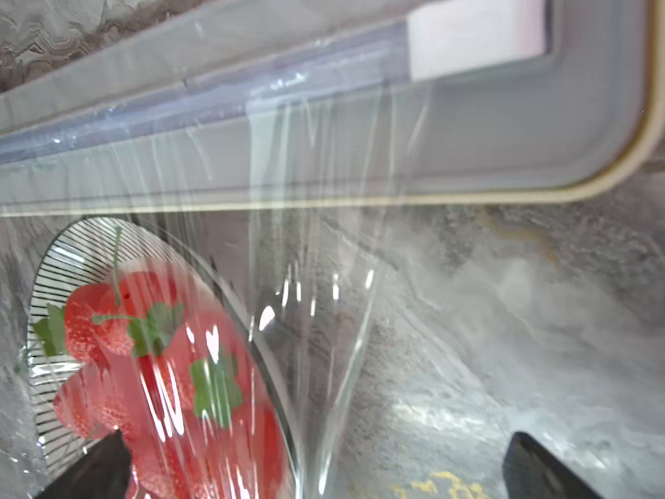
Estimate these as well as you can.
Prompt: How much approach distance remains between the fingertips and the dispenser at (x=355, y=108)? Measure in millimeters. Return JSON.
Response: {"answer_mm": 20}

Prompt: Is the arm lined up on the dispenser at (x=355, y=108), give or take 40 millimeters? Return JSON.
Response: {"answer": false}

